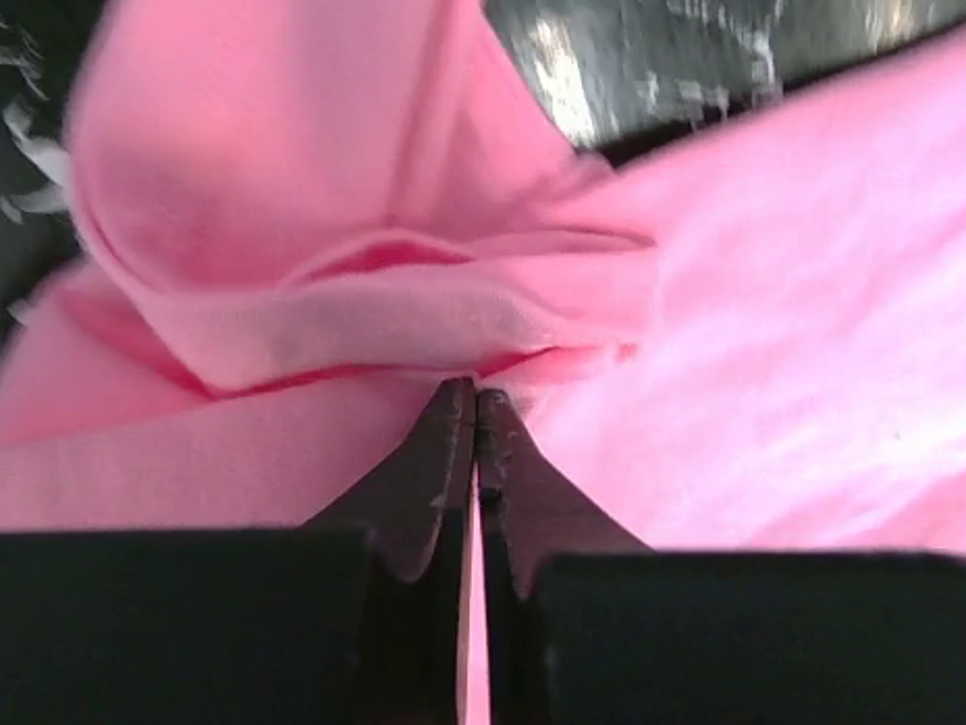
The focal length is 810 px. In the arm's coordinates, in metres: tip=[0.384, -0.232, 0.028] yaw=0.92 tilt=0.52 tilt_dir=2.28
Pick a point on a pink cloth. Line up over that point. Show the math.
Pink cloth: pixel (848, 318)
Spot straight below the gripper: (473, 387)
Offset right in the image ≈ 0.071 m
Offset up in the image ≈ 0.015 m
Image right, in the arm's axes = (cos(yaw), sin(yaw)) = (cos(0.92), sin(0.92)) = (0.606, 0.796)
Image up, in the arm's axes = (-sin(yaw), cos(yaw)) = (-0.796, 0.606)
Move = offset right × image right + offset up × image up = 0.071 × (0.606, 0.796) + 0.015 × (-0.796, 0.606) = (0.031, 0.066) m
New position = tip + move = (0.384, -0.232) + (0.031, 0.066) = (0.415, -0.166) m
Distance to move = √(0.031² + 0.066²) = 0.073 m
Lined up already (within 0.02 m)? 0.073 ≥ 0.02, so no
